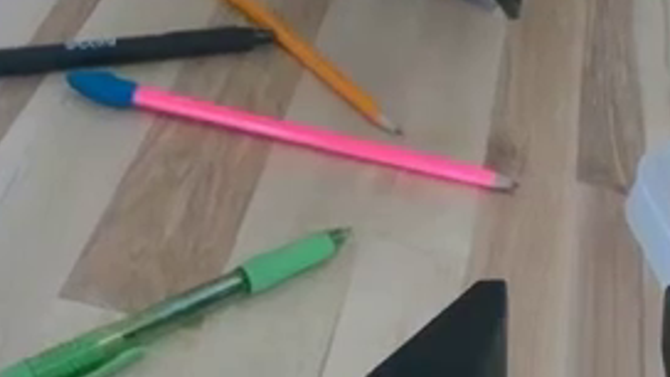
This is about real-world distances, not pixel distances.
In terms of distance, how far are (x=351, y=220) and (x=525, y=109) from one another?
0.111 m

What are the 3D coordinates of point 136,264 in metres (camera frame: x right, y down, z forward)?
(-0.066, 0.026, 0.298)

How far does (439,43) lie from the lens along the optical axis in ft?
1.284

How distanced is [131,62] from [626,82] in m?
0.236

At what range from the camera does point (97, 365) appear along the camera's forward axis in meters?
0.270

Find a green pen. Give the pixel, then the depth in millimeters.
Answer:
(129, 331), 277 millimeters

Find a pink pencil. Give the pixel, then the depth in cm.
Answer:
[277,129], 33.7 cm

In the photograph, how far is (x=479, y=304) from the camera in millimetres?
96

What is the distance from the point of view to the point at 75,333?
0.920 ft

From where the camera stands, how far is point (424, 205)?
33.1cm

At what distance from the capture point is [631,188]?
32.7 centimetres

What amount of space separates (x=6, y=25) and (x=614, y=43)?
287mm

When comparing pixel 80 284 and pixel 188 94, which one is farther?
pixel 188 94

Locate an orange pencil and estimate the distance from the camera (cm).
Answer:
(252, 11), 37.8 cm

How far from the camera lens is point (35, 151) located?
32.0 centimetres

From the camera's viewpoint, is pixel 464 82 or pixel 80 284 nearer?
pixel 80 284

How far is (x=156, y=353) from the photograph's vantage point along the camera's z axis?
27.9 centimetres

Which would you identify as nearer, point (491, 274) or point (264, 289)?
point (264, 289)

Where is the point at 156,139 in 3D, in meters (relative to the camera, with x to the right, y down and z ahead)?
(-0.066, -0.019, 0.332)

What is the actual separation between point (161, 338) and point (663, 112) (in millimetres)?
264
